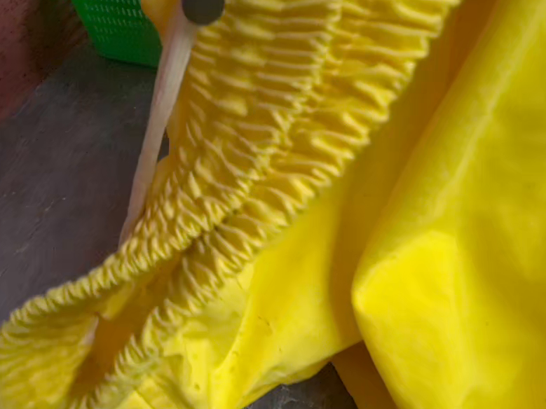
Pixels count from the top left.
the white drawstring seen at [164, 94] distance from lens (mm) = 116
closer to viewer point [528, 118] vs point [491, 339] = point [528, 118]
distance between the white drawstring seen at [164, 94] and point [165, 78] (mm) = 4
deeper object, point [107, 111] vs point [383, 334] = point [107, 111]
point [165, 78]/point [540, 368] closer to camera = point [165, 78]
